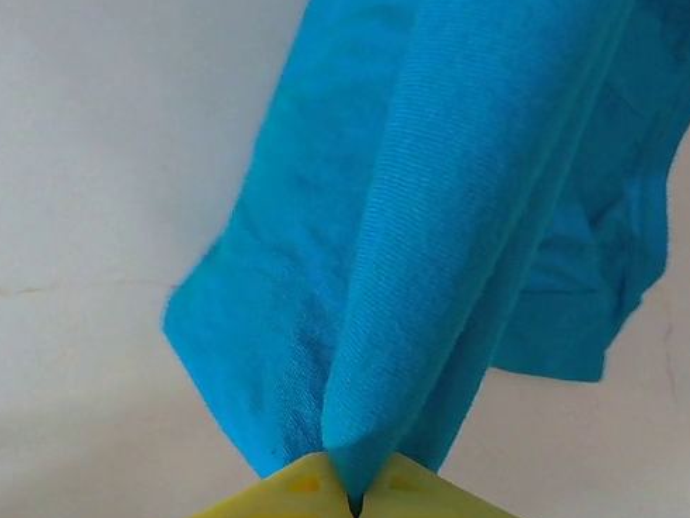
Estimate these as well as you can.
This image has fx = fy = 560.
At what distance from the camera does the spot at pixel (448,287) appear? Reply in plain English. Seen from the camera, the spot at pixel (448,287) lies at a depth of 9 cm.
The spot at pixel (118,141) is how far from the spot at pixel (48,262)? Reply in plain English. The actual distance between the spot at pixel (48,262) and the spot at pixel (118,141) is close to 6 cm.
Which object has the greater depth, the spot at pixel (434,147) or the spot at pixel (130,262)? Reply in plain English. Comparing the spot at pixel (130,262) and the spot at pixel (434,147), the more distant object is the spot at pixel (130,262).
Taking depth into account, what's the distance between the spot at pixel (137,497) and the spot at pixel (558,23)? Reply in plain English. The spot at pixel (558,23) lies at a distance from the spot at pixel (137,497) of about 25 cm.
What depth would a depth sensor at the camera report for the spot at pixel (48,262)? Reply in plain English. From where the picture was taken, the spot at pixel (48,262) is about 23 cm away.
